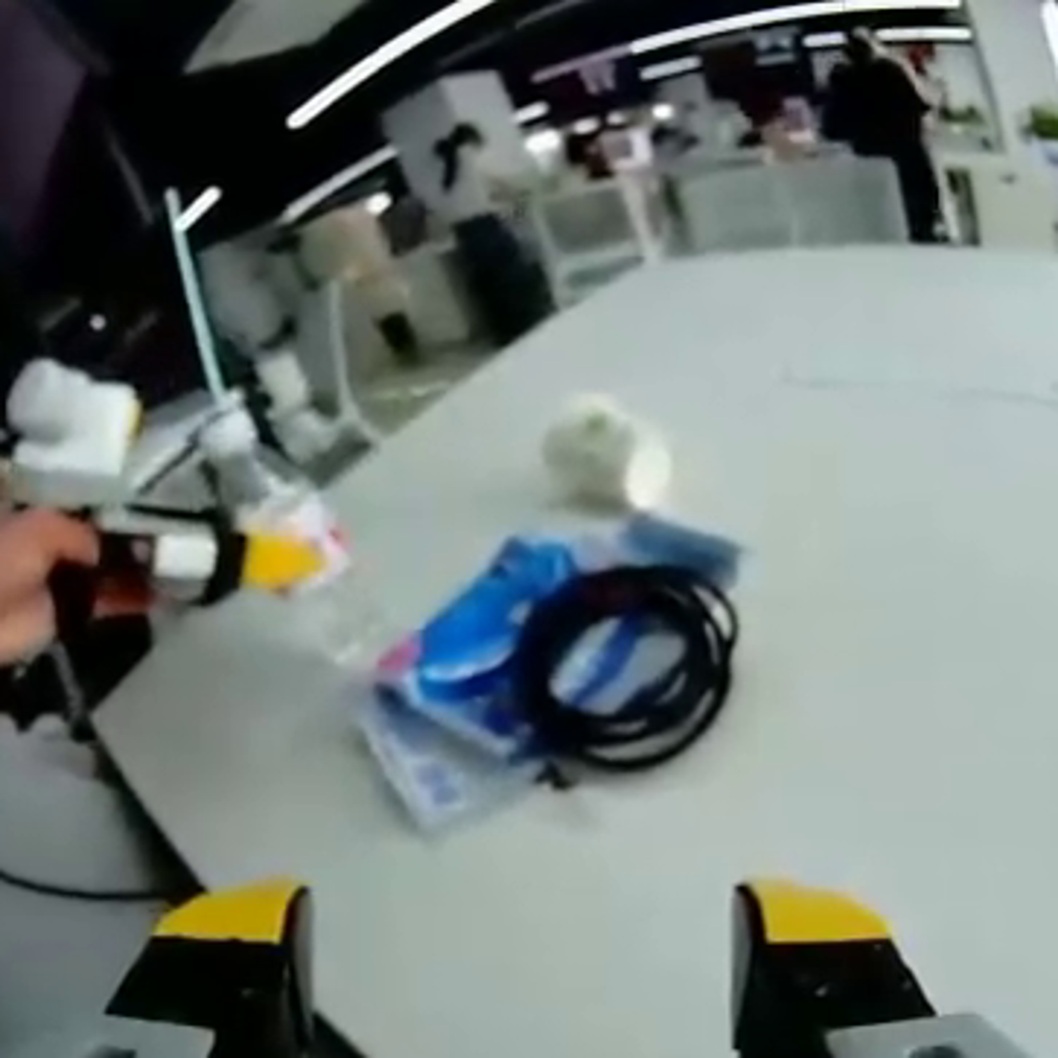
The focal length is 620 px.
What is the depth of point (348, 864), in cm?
27.0
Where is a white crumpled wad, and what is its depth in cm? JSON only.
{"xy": [604, 453], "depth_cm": 38.0}
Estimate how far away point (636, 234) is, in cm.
220.1
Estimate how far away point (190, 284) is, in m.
0.493
